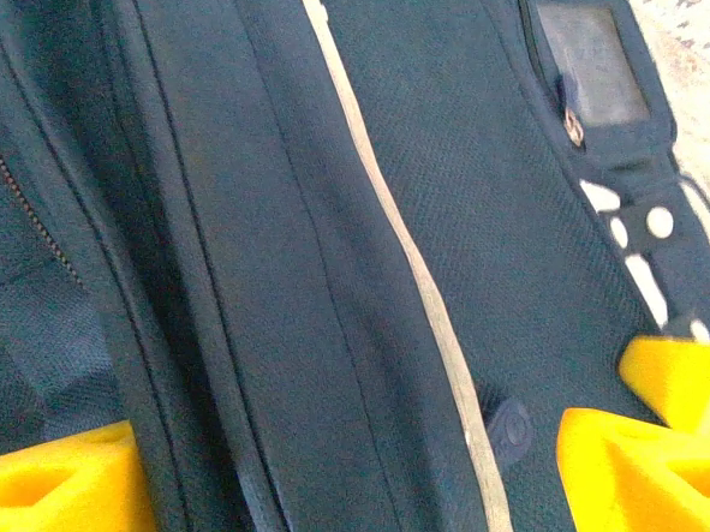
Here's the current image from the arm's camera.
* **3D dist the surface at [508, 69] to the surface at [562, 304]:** 4.0 inches.
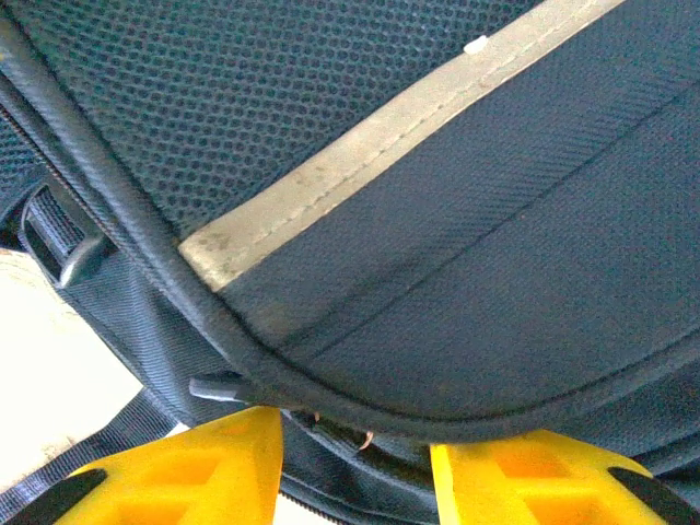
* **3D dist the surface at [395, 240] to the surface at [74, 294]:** 5.1 inches.
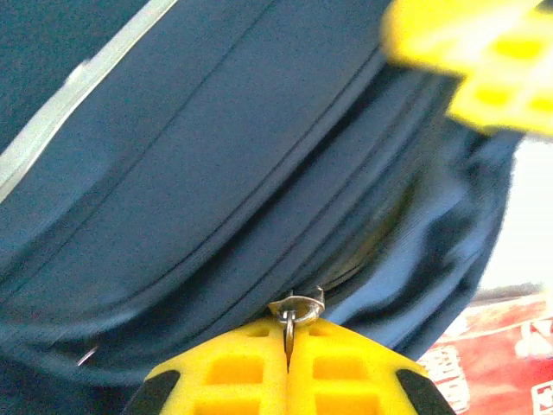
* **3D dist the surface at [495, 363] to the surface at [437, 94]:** 7.5 inches.
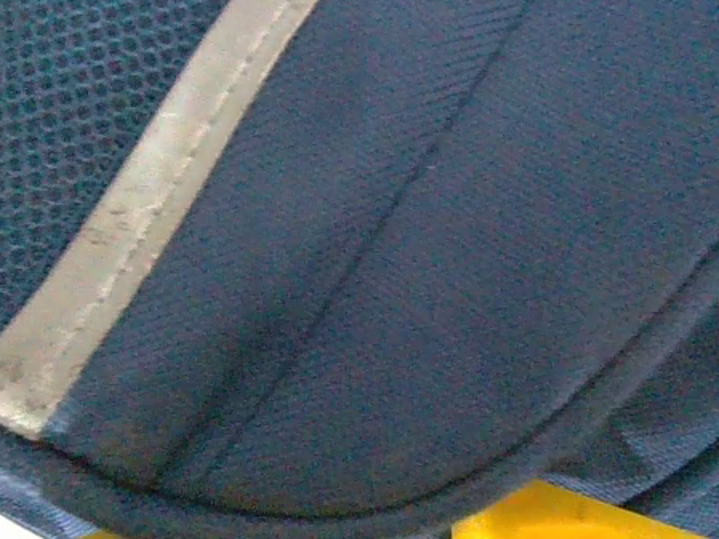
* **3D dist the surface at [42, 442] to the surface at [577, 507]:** 2.4 inches.
